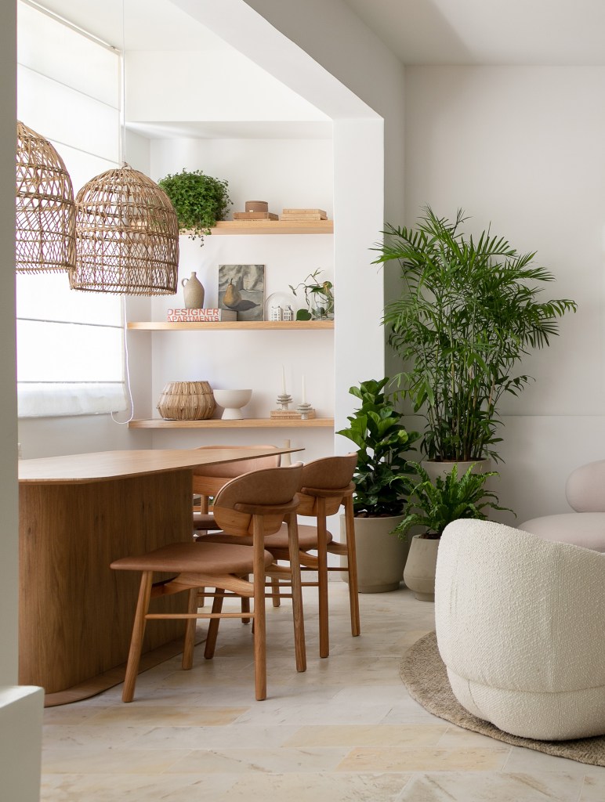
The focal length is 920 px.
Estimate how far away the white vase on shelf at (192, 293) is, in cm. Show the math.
Edges: (192, 272), (197, 309)
Actual size: about 25.3 cm
Size in the image = sqrt((197 - 192)^2 + (309 - 272)^2) = 37 px
Depth = focal length * actual size / size in the image = 920 * 25.3 / 37 = 629.1 cm
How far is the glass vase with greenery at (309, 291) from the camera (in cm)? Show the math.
Edges: (317, 269), (317, 320)
Actual size: about 33.8 cm
Size in the image = 320 - 269 = 51 px
Depth = focal length * actual size / size in the image = 920 * 33.8 / 51 = 609.7 cm
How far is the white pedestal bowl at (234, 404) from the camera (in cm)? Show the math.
Edges: (213, 396), (251, 396)
Actual size: about 25.2 cm
Size in the image = 251 - 213 = 38 px
Depth = focal length * actual size / size in the image = 920 * 25.2 / 38 = 610.1 cm
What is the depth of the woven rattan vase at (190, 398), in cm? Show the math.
Edges: (157, 405), (216, 405)
Actual size: about 39.1 cm
Size in the image = 216 - 157 = 59 px
Depth = focal length * actual size / size in the image = 920 * 39.1 / 59 = 609.7 cm
